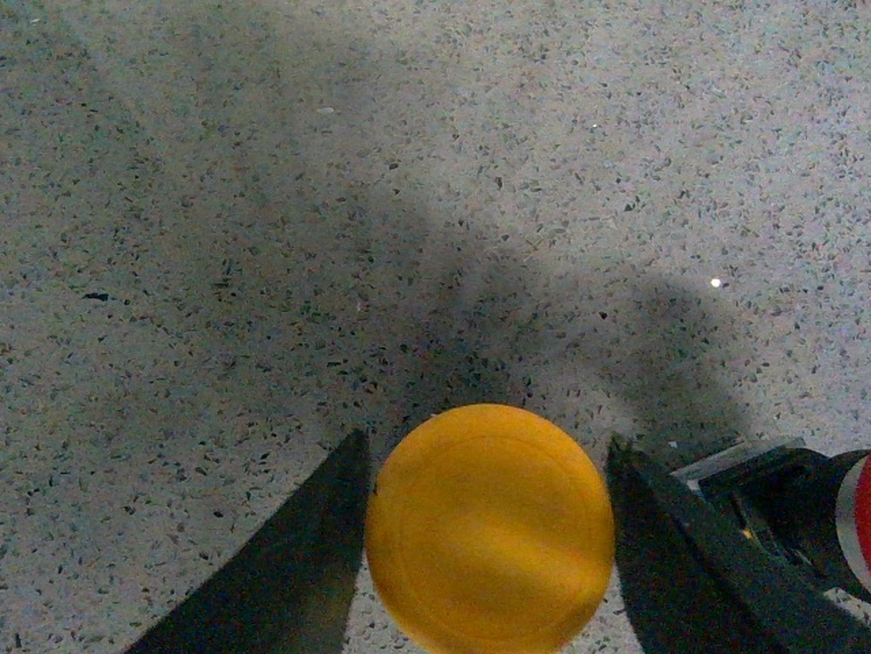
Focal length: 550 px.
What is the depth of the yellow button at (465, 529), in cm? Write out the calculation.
Actual size ≈ 3.8 cm
Edges: (366, 529), (613, 529)
Size in the image = 613 - 366 = 247 px
Distance from the camera = focal length * actual size / size in the image = 550 * 3.8 / 247 = 8.5 cm
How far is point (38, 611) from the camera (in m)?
0.136
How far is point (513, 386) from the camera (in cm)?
16.1
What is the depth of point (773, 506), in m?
0.117
